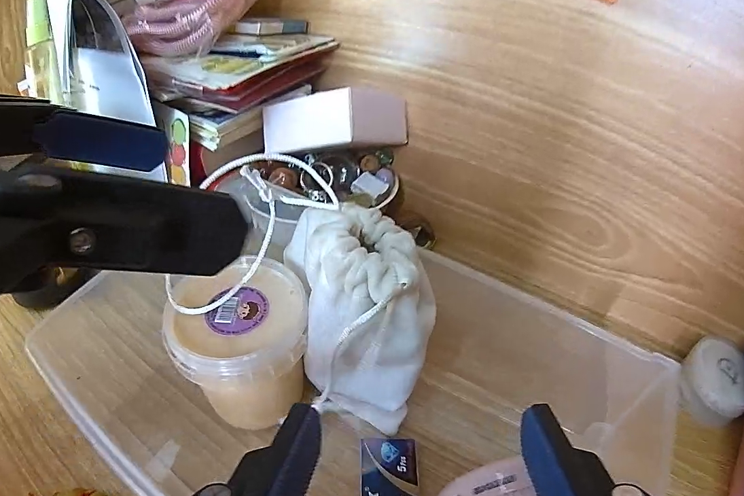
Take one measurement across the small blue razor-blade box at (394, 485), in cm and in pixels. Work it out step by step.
True span: about 2.6 cm
Edge pixels: (361, 485), (418, 485)
Span in the image = 418 - 361 = 57 px
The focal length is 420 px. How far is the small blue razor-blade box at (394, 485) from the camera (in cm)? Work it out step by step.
Depth = focal length * true span / span in the image = 420 * 2.6 / 57 = 19.2 cm
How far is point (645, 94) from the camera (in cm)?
19.8
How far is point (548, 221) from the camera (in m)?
0.279
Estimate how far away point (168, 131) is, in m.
0.225
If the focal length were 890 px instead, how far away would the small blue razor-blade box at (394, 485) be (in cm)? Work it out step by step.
Depth = focal length * true span / span in the image = 890 * 2.6 / 57 = 40.6 cm
